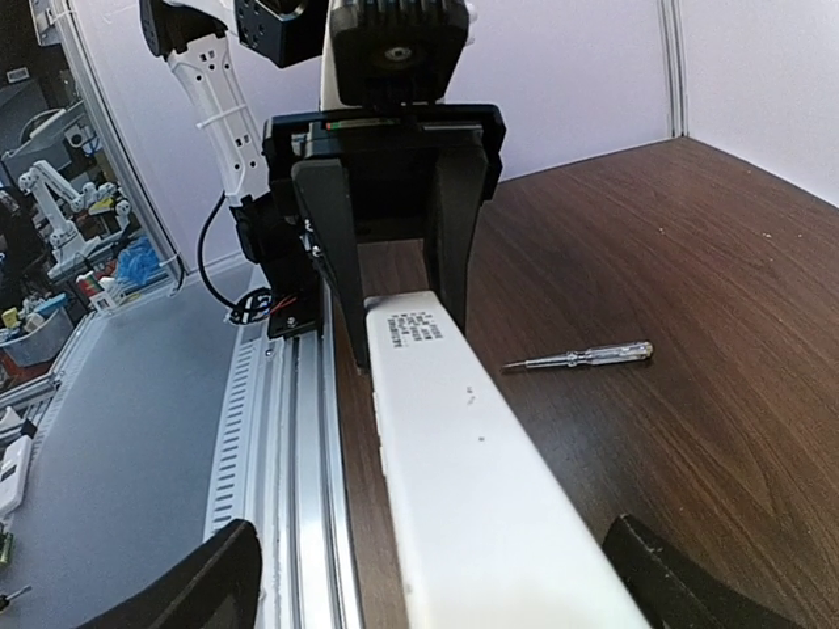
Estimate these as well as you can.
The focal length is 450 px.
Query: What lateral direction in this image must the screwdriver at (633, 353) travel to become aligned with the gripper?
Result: left
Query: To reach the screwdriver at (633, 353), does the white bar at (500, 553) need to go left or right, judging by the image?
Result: right
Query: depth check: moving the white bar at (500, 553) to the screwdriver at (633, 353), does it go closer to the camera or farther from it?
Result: farther
